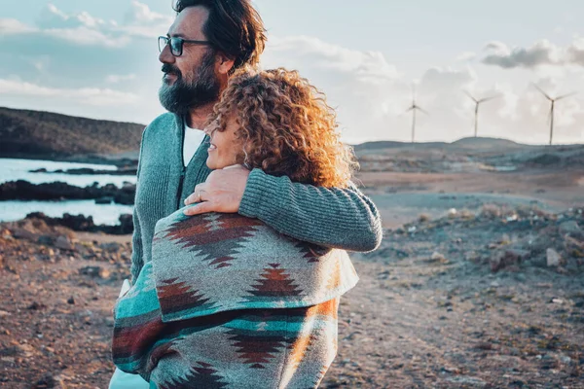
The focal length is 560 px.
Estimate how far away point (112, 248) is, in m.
8.906
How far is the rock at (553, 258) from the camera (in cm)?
713.7
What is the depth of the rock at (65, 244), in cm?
813.3
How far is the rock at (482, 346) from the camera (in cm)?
485.5
